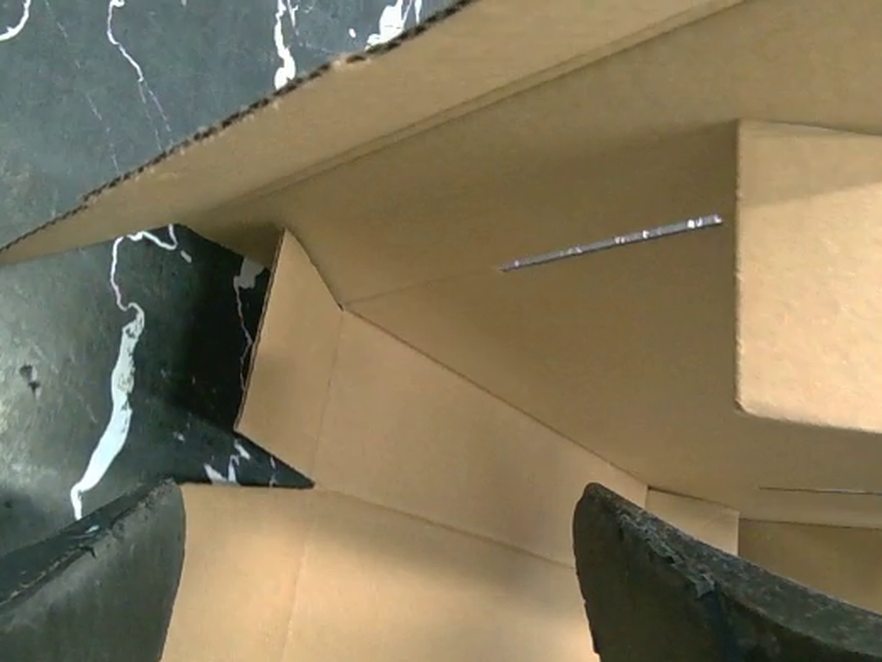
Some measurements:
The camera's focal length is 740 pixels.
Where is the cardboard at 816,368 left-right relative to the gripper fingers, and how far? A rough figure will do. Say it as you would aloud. seven centimetres to the right
